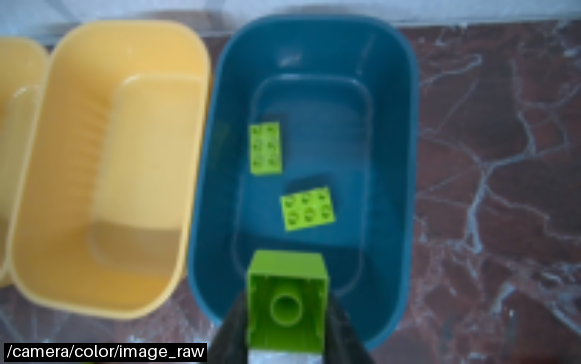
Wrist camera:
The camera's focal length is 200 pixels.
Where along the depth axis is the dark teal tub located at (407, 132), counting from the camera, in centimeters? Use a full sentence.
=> The dark teal tub located at (407, 132) lies at roughly 15.4 cm from the camera.
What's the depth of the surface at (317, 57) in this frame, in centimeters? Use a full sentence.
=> Relative to the camera, the surface at (317, 57) sits at a depth of 20.5 cm.
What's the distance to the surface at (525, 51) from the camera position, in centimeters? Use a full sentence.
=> The distance from the camera to the surface at (525, 51) is 21.3 cm.
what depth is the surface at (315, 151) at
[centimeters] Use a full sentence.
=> Measured from the camera, the surface at (315, 151) is 22.1 cm away.
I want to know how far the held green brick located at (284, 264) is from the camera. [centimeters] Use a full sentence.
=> Seen from the camera, the held green brick located at (284, 264) lies at a depth of 8.7 cm.
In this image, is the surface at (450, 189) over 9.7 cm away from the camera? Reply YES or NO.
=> YES
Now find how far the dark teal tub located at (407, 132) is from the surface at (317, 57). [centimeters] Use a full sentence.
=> The vector from the surface at (317, 57) to the dark teal tub located at (407, 132) has a length of 11.2 cm.
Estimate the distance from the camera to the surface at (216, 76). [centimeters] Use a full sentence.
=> In camera coordinates, the surface at (216, 76) has a depth of 17.5 cm.
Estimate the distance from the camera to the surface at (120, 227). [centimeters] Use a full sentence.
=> The surface at (120, 227) appears at a camera distance of 23.6 cm.
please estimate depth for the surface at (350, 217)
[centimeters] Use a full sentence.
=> From the lens, the surface at (350, 217) is about 20.9 cm away.
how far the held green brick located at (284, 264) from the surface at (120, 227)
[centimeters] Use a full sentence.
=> A string stretched from the held green brick located at (284, 264) to the surface at (120, 227) would measure 24.0 cm.
